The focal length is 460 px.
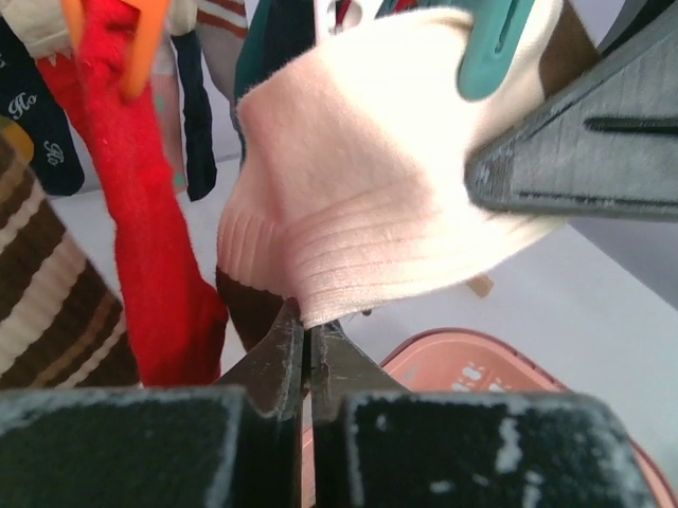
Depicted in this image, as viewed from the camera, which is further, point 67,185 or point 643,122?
point 67,185

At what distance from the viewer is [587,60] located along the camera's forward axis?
0.447ft

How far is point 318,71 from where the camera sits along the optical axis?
112 mm

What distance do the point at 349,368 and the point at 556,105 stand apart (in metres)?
0.094

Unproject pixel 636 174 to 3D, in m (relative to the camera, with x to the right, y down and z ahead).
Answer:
(0.080, -0.022, 0.126)

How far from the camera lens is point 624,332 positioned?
60.7 cm

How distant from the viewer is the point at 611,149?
126mm

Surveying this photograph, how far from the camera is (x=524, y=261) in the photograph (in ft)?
2.226

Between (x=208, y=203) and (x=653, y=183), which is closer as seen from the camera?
(x=653, y=183)

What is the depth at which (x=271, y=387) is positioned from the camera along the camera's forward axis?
3.03 inches

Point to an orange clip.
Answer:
[143,48]

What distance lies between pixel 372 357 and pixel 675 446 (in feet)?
1.098

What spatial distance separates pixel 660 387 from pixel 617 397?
6.3 cm

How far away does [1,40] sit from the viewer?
381 mm

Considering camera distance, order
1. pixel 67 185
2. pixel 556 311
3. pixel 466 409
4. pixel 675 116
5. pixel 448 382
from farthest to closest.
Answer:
pixel 556 311 > pixel 67 185 > pixel 448 382 > pixel 675 116 > pixel 466 409

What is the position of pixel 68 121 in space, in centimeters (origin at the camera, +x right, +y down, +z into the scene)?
(-28.2, -13.8, 45.6)

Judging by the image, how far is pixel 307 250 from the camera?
127 millimetres

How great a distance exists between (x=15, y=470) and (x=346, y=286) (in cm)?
9.6
